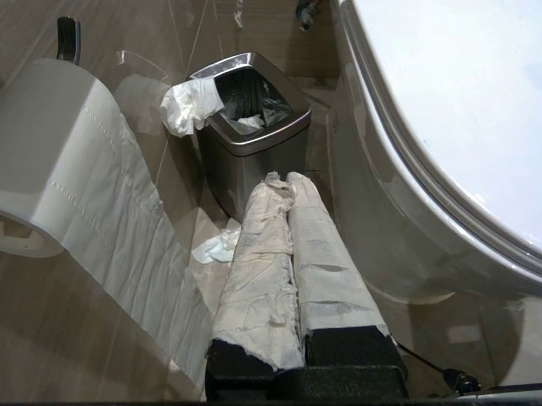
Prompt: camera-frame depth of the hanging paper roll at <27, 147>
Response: about 17.6 centimetres

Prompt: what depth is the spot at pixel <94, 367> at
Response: about 40.3 centimetres

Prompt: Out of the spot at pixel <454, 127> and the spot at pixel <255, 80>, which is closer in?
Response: the spot at pixel <454, 127>

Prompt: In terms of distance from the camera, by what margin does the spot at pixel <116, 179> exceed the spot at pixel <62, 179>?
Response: about 5.2 centimetres

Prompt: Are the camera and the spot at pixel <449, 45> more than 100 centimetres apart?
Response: no

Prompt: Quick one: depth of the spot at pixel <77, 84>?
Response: about 20.3 centimetres

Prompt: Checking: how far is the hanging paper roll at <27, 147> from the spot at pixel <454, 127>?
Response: about 39.3 centimetres

